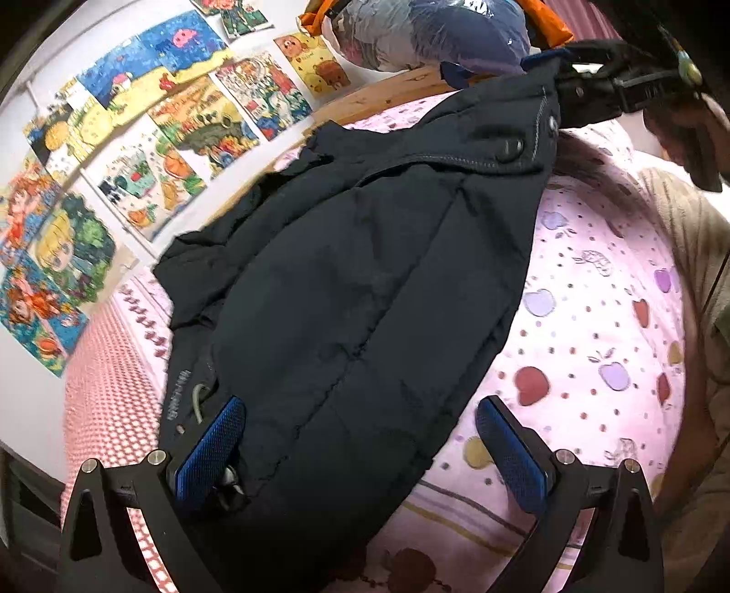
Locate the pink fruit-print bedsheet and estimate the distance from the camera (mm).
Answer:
[593, 319], 104 mm

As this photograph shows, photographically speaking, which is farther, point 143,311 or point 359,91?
point 359,91

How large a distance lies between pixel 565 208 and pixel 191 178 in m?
0.95

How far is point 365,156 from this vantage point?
40.4 centimetres

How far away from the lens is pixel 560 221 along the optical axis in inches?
5.59

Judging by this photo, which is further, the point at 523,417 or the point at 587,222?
the point at 587,222

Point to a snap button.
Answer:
(511,148)

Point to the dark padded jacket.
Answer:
[365,283]

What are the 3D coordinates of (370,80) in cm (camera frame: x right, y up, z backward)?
(5.0, 117.7, -103.9)

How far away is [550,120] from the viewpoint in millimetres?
104

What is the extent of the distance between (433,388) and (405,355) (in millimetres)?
17

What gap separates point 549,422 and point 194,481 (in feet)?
0.40

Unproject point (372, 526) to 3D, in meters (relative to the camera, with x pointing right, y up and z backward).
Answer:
(0.004, -0.075, -0.081)

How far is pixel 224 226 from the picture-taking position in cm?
41.5

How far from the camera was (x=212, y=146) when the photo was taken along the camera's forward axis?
2.336 ft

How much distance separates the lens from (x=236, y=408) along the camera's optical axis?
10.0 centimetres

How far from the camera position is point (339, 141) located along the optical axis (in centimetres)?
48.7

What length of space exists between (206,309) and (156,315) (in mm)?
153

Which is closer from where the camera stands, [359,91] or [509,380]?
[509,380]

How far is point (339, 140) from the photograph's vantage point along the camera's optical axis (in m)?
0.49
